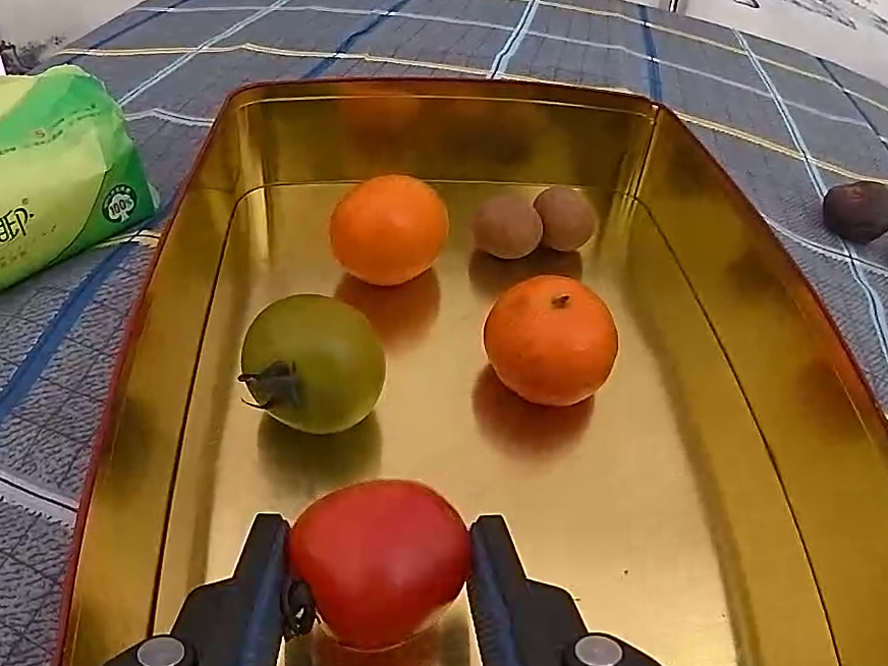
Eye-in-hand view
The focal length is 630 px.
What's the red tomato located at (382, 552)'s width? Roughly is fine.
~30 mm
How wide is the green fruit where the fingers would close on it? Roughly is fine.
~38 mm
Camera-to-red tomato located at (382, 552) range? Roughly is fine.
~104 mm
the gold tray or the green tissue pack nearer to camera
the gold tray
